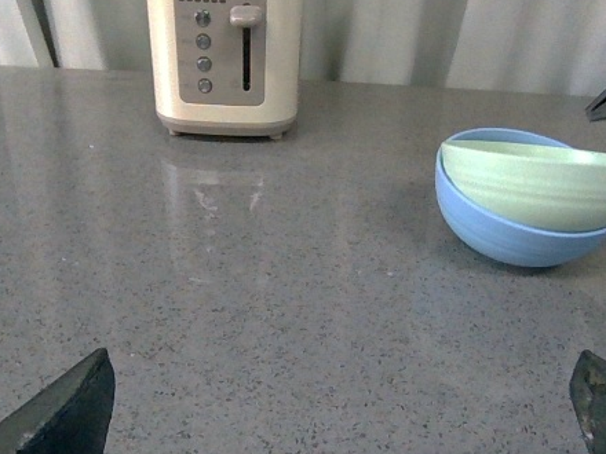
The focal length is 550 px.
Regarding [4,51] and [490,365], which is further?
[4,51]

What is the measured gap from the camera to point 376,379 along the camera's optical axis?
299 mm

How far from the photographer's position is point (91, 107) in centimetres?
67.6

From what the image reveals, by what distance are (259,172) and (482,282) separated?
239mm

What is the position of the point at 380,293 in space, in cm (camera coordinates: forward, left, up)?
(36.8, -5.2, -4.5)

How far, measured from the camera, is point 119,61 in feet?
2.69

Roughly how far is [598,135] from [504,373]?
48.1 centimetres

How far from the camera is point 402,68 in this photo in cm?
80.6

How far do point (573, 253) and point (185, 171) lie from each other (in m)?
0.34

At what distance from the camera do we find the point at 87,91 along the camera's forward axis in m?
0.73

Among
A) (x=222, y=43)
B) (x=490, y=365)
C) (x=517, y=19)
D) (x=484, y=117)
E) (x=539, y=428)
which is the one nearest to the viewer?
(x=539, y=428)

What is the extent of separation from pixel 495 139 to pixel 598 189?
10.9 cm

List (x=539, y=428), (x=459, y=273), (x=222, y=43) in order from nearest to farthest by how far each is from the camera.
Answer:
1. (x=539, y=428)
2. (x=459, y=273)
3. (x=222, y=43)

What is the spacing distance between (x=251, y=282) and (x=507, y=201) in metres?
0.18

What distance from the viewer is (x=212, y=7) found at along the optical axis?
0.51 metres

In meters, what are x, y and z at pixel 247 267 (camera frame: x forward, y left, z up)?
(0.387, 0.040, -0.029)

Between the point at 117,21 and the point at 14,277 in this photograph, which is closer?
the point at 14,277

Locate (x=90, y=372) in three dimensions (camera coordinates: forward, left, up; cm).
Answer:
(8.8, 3.5, -2.4)

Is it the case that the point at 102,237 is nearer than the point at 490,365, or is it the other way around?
the point at 490,365

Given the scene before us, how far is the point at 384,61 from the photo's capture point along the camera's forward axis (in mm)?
800

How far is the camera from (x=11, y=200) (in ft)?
1.51

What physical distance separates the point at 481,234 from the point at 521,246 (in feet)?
0.09

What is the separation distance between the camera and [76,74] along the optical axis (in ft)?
2.61
